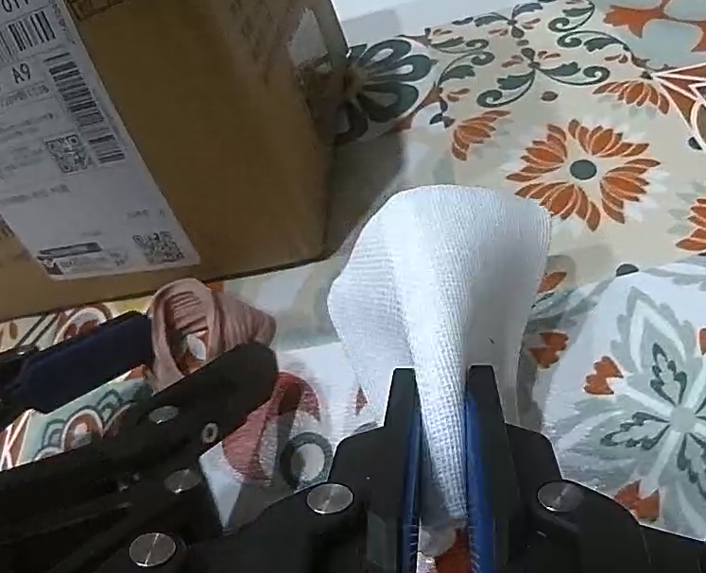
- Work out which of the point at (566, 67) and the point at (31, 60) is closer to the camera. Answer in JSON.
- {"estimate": "point at (31, 60)"}
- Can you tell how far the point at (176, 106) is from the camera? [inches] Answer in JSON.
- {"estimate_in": 5.9}
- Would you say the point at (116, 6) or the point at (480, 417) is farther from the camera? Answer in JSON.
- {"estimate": "point at (116, 6)"}
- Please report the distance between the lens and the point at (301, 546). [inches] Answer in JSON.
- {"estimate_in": 2.8}
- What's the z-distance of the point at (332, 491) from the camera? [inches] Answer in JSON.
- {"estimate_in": 3.2}
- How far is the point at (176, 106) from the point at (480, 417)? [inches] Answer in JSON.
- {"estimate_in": 4.5}
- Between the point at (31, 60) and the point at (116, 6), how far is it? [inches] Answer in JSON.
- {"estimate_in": 1.4}
